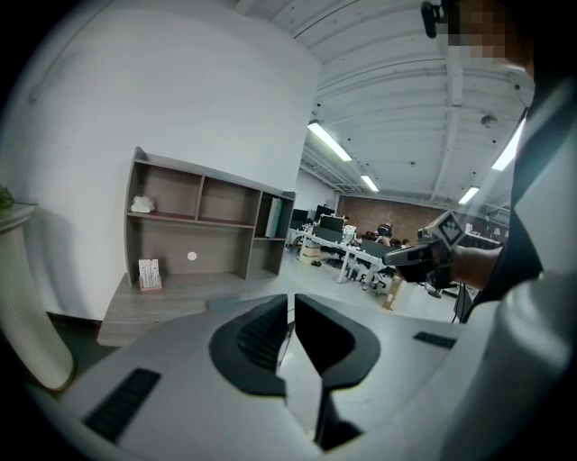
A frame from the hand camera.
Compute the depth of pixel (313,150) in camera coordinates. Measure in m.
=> 2.99 m
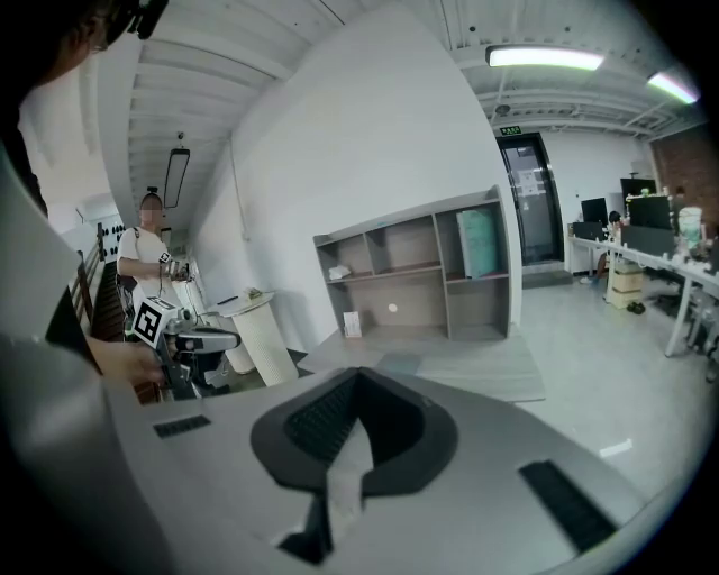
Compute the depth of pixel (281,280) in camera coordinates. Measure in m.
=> 1.37 m
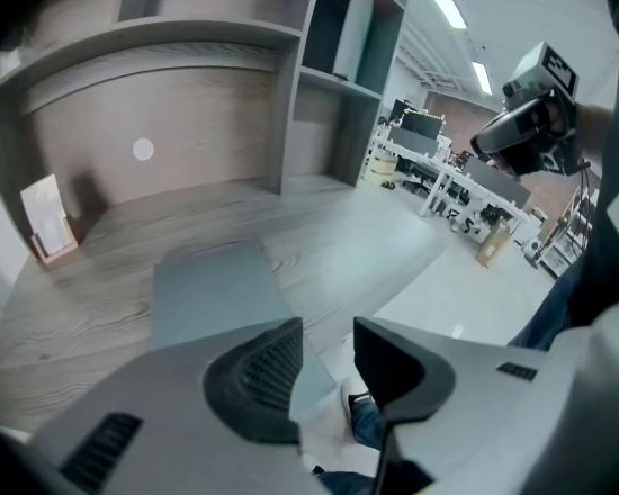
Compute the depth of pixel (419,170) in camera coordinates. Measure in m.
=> 2.69 m
